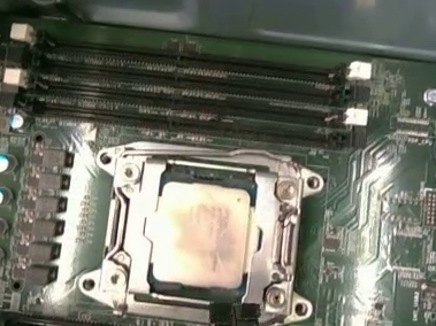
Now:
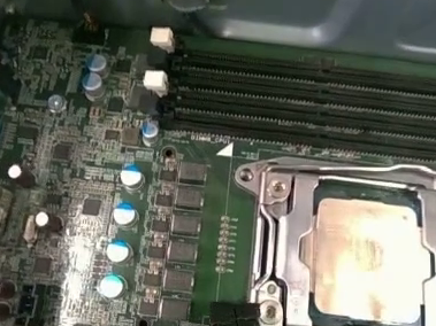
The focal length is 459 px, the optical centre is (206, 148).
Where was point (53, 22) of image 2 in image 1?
out of view
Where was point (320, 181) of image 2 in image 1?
[168, 166]
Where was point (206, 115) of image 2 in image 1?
[72, 103]
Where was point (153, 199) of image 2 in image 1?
[25, 180]
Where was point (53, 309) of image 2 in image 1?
out of view
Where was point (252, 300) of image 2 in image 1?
[103, 267]
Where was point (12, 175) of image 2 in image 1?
out of view
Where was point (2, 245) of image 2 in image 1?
out of view
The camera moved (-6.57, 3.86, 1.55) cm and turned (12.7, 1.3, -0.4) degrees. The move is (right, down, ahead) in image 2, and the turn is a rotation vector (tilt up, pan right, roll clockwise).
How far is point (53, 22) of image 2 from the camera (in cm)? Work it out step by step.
Same point in image 1: out of view, so can't triangulate
Depth by eye ≈ 20.4 cm
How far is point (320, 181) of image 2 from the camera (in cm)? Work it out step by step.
Same point in image 1: (168, 166)
Lens distortion: small
Without the rotation = (168, 166) rotated by (-12.7, -1.3, 0.4) degrees = (155, 270)
Shift in x = 155 − 320 = -165 px
Pixels from centre = 155 − 206 = -51 px
Depth = (focal length × move right − pixels from centre × move ahead) / shift = (459 × (-6.57) − (-51) × 1.55) / (-165) = (-3015.63 − (-79.05)) / (-165) = -2936.58 / (-165) = 17.8 cm
